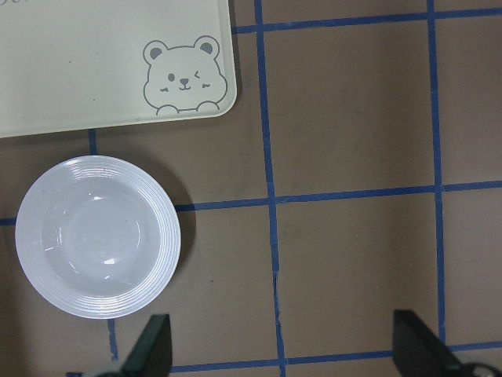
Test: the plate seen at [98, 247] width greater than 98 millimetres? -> Yes.
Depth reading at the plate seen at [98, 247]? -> 516 millimetres.
